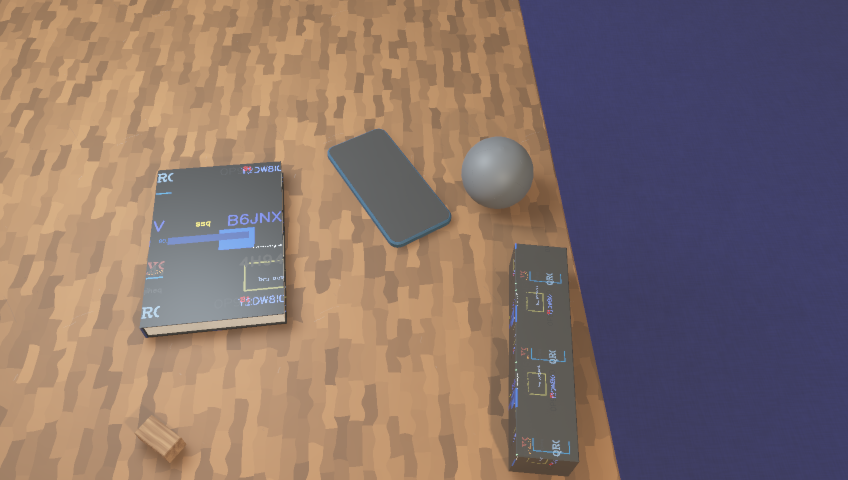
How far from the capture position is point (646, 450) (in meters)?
1.269

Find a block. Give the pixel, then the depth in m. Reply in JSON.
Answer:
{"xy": [160, 438], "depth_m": 0.506}

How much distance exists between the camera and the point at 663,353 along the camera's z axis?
4.554ft

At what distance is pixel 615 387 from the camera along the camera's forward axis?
1.340 m

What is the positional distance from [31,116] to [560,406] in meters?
0.621

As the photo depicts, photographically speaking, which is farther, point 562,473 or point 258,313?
point 258,313

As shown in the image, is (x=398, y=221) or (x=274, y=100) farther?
(x=274, y=100)

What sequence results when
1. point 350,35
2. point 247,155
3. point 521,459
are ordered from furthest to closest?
1. point 350,35
2. point 247,155
3. point 521,459

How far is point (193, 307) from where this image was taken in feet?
1.871

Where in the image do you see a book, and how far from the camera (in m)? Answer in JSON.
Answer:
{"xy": [216, 250], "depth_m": 0.605}

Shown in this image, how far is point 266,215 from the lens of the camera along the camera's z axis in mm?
630

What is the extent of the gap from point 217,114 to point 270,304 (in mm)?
263

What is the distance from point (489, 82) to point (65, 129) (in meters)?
0.466

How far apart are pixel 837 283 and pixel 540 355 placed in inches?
50.58

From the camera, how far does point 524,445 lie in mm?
492

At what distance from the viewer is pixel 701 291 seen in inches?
58.25

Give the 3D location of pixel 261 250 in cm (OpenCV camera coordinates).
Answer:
(-14.8, 1.0, 60.7)

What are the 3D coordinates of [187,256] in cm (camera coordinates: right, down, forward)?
(-21.3, 1.5, 60.0)

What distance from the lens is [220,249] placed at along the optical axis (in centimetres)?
60.5
